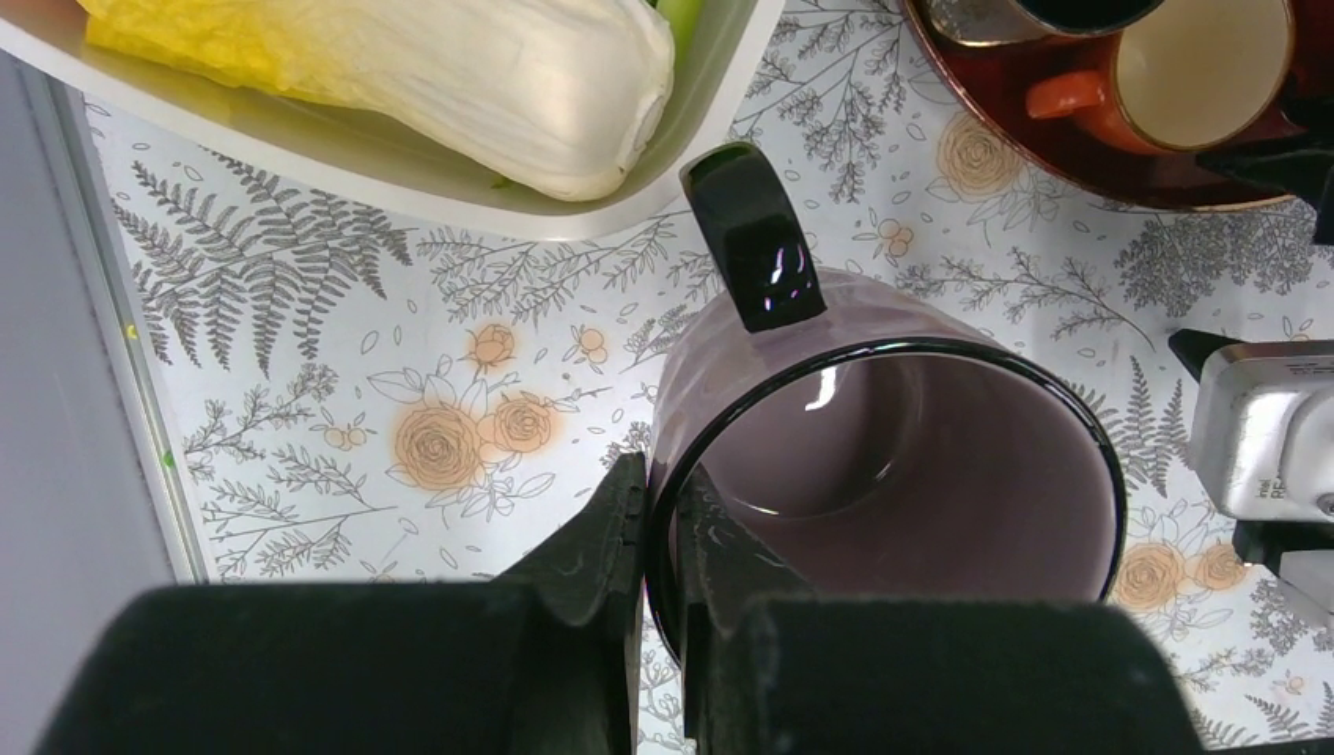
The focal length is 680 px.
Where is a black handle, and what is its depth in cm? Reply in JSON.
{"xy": [729, 180], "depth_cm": 12.1}
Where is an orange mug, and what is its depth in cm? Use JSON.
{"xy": [1174, 82], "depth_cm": 23.7}
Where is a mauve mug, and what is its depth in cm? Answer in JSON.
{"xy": [905, 456], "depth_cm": 18.3}
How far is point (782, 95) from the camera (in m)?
0.29
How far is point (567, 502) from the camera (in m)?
0.33
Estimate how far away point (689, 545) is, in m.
0.09
